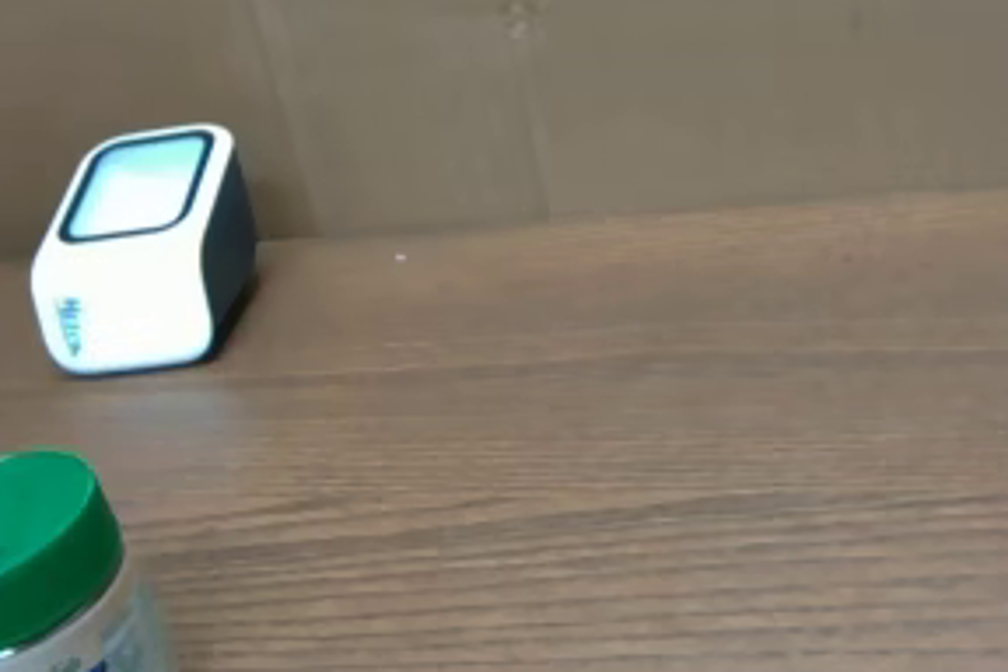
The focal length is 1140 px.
Query: Do you know how wide the white box-shaped scanner is, in cm? Roughly is fine.
Result: 11 cm
